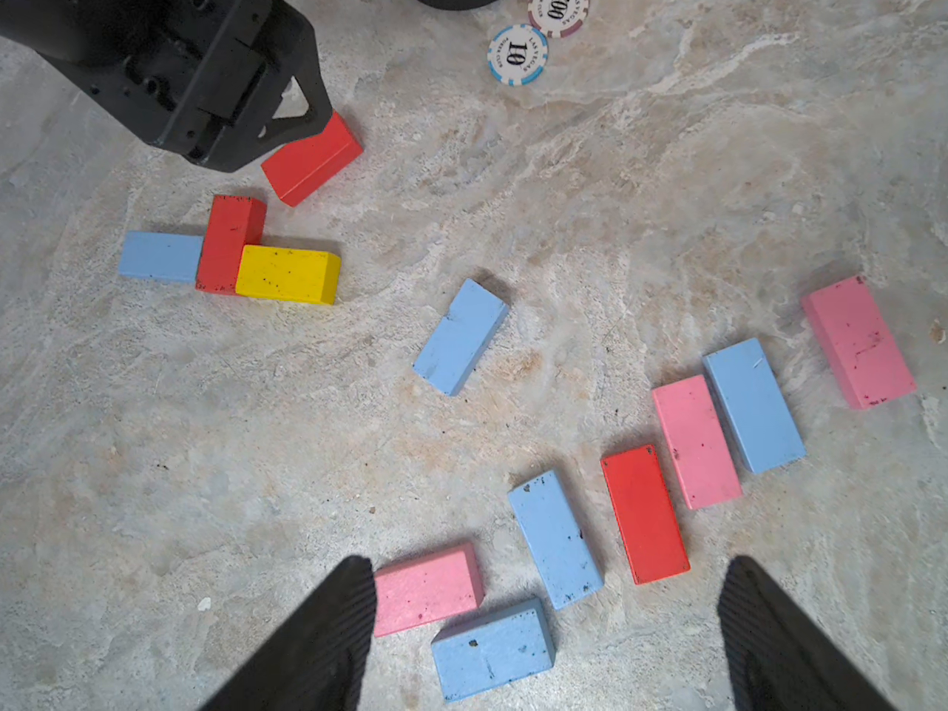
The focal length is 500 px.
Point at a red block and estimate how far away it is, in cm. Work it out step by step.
Location: (640, 496)
Edges: (617, 522), (672, 507)
Span in pixels = sqrt((672 - 617)**2 + (522 - 507)**2) = 57 px
Actual span ~ 2.9 cm
Depth = focal length * actual span / span in pixels = 500 * 2.9 / 57 = 25.4 cm
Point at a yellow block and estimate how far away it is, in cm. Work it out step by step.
Location: (279, 274)
Edges: (239, 270), (337, 279)
Span in pixels = sqrt((337 - 239)**2 + (279 - 270)**2) = 98 px
Actual span ~ 6.5 cm
Depth = focal length * actual span / span in pixels = 500 * 6.5 / 98 = 33.2 cm
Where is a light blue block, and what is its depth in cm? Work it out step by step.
Location: (497, 647)
Edges: (437, 669), (548, 631)
Span in pixels = sqrt((548 - 437)**2 + (669 - 631)**2) = 117 px
Actual span ~ 6.2 cm
Depth = focal length * actual span / span in pixels = 500 * 6.2 / 117 = 26.5 cm
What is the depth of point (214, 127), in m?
0.201
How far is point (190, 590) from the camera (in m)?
0.305
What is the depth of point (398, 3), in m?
0.351
